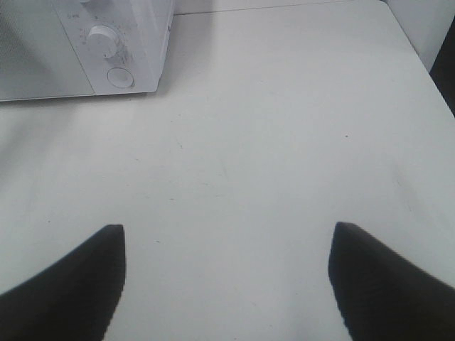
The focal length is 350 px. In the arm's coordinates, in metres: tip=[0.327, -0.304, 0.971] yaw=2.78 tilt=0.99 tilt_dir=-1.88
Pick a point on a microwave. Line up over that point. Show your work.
Microwave: at (65, 47)
Where the gripper would land: below the picture
Offset right in the picture ~ -0.217 m
Offset up in the picture ~ 0.344 m
Picture right, in the arm's axes = (cos(yaw), sin(yaw)) = (cos(2.78), sin(2.78)) = (-0.935, 0.354)
Picture up, in the arm's axes = (-sin(yaw), cos(yaw)) = (-0.354, -0.935)
Move = offset right * picture right + offset up * picture up = -0.217 * (-0.935, 0.354) + 0.344 * (-0.354, -0.935) = (0.081, -0.398) m
New position = tip + move = (0.327, -0.304) + (0.081, -0.398) = (0.408, -0.702) m
Distance to move = sqrt(0.081**2 + (-0.398)**2) = 0.406 m
Lined up to begin with (within 0.02 m)? 0.406 >= 0.02, so no
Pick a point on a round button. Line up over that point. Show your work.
Round button: at (103, 39)
Where the gripper would land: below the picture
Offset right in the picture ~ -0.156 m
Offset up in the picture ~ 0.328 m
Picture right, in the arm's axes = (cos(yaw), sin(yaw)) = (cos(2.78), sin(2.78)) = (-0.935, 0.354)
Picture up, in the arm's axes = (-sin(yaw), cos(yaw)) = (-0.354, -0.935)
Move = offset right * picture right + offset up * picture up = -0.156 * (-0.935, 0.354) + 0.328 * (-0.354, -0.935) = (0.030, -0.362) m
New position = tip + move = (0.327, -0.304) + (0.030, -0.362) = (0.357, -0.666) m
Distance to move = sqrt(0.030**2 + (-0.362)**2) = 0.363 m
Lined up to begin with (within 0.02 m)? 0.363 >= 0.02, so no
